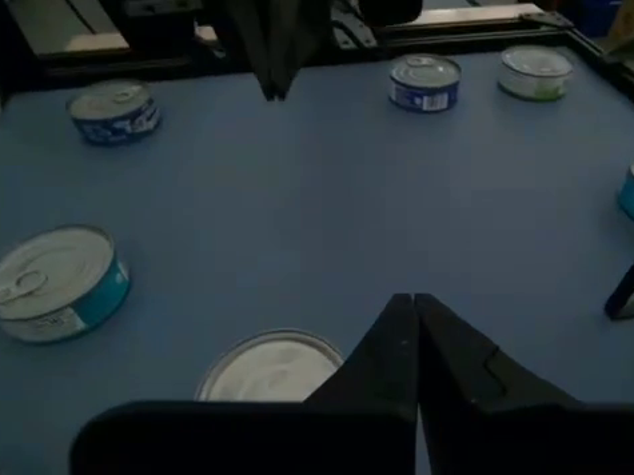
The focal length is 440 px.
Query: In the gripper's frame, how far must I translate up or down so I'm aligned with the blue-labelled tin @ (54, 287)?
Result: down 7.5 cm
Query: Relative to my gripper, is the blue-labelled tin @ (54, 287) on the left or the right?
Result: left
